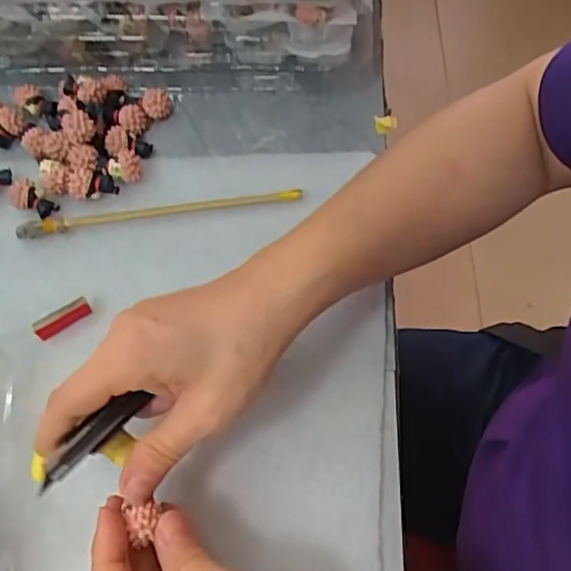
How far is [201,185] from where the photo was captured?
42.1cm

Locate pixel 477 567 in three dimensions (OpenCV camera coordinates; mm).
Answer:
(126, 184, 399)

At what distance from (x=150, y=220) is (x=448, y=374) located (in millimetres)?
285

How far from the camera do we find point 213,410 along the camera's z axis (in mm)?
263

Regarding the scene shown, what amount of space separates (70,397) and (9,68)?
12.25 inches

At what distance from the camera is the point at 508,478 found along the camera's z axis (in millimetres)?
375

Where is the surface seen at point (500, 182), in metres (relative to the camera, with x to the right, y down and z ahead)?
(0.121, -0.058, 0.340)

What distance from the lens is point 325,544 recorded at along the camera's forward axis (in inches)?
11.90

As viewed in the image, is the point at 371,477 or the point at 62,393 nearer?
the point at 62,393

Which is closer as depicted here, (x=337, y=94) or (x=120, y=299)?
(x=120, y=299)

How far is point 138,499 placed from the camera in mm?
267

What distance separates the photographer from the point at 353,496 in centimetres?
31.2

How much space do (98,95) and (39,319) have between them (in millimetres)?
177

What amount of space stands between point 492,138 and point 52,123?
1.005ft

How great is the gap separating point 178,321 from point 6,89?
1.043 ft

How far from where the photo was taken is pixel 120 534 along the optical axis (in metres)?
0.259

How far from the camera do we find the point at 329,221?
304 mm

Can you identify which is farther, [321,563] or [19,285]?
[19,285]

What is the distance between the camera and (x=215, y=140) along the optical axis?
44.1cm

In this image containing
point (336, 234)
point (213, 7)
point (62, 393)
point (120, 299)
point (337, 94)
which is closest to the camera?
point (62, 393)

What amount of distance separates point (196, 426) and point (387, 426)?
11.9cm

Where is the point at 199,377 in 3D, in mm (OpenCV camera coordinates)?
(-37, 40, 262)

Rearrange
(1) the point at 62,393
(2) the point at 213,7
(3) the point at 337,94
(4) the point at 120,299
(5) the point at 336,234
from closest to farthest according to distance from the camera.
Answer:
(1) the point at 62,393
(5) the point at 336,234
(4) the point at 120,299
(2) the point at 213,7
(3) the point at 337,94
